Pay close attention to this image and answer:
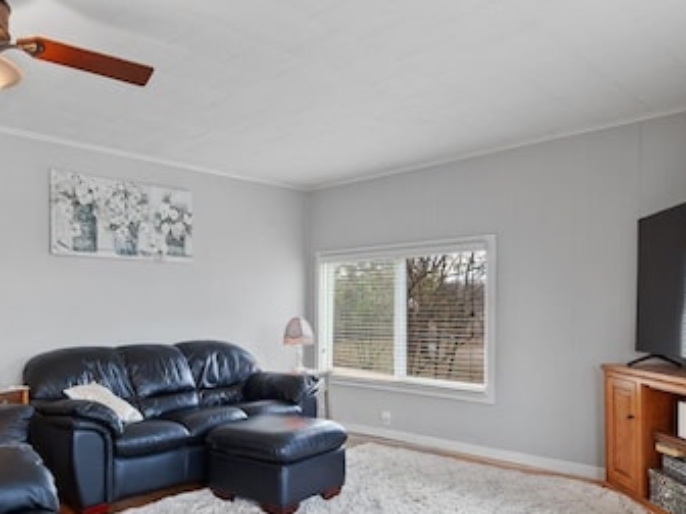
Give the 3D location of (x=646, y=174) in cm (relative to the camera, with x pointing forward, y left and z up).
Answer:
(429, -196, 52)

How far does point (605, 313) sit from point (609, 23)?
210 centimetres

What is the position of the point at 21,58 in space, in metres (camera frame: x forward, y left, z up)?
(3.01, 1.64, 1.01)

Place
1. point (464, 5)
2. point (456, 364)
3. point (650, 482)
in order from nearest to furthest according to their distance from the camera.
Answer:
point (464, 5), point (650, 482), point (456, 364)

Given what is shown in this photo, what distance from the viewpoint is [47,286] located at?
13.9 feet

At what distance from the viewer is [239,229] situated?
5.66 meters

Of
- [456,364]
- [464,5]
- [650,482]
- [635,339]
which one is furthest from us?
[456,364]

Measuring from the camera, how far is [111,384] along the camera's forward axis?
13.2ft

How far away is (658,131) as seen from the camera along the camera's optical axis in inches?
168

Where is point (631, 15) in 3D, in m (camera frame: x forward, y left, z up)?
(2.90, -1.23, 1.03)

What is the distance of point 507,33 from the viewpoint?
9.85 ft

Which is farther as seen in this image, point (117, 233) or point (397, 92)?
point (117, 233)

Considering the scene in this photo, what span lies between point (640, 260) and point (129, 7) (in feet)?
10.8

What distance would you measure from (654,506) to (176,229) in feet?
12.8

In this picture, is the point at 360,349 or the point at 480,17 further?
the point at 360,349

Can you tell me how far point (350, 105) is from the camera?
12.7ft

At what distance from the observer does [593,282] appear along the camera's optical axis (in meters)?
4.46

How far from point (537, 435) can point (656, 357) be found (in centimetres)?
108

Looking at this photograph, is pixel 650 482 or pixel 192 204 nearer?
pixel 650 482

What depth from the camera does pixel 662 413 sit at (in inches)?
140

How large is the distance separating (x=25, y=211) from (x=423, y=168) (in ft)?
10.7

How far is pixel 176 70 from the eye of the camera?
3218 mm

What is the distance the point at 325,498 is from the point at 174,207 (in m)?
2.80
